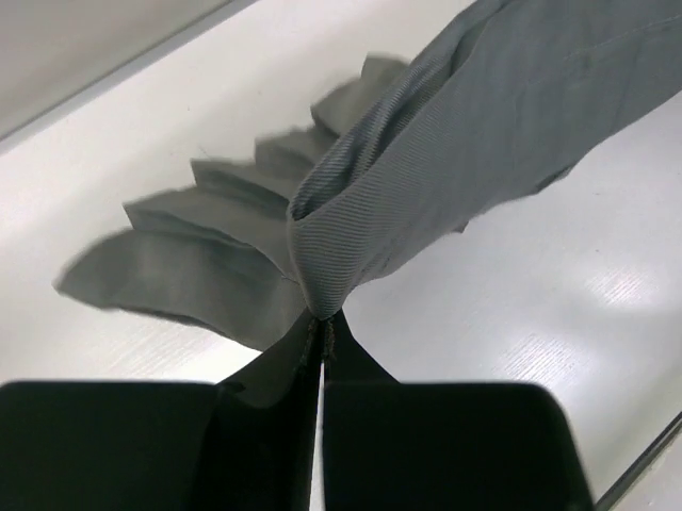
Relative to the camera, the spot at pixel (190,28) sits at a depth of 50 cm.
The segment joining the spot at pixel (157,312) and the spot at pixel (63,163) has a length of 20 cm.
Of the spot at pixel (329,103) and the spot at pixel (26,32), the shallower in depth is the spot at pixel (26,32).
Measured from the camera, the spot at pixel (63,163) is 46 cm away.
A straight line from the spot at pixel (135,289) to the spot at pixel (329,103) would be 30 cm long.
